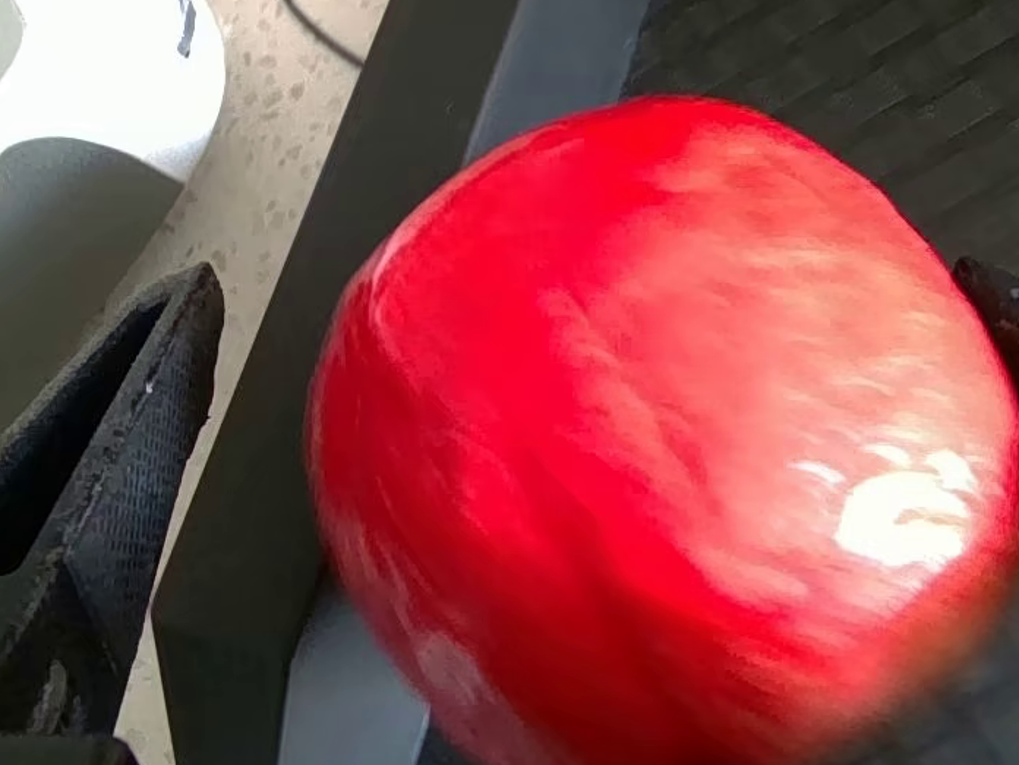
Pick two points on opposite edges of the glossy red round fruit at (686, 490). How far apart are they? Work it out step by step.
True size: about 6.7 cm
Edges: (473, 162), (847, 737)
Apparent size = sqrt((847 - 473)^2 + (737 - 162)^2) = 686 px
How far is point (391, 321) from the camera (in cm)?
9.8
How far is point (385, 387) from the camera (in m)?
0.096
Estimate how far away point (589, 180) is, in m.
0.096
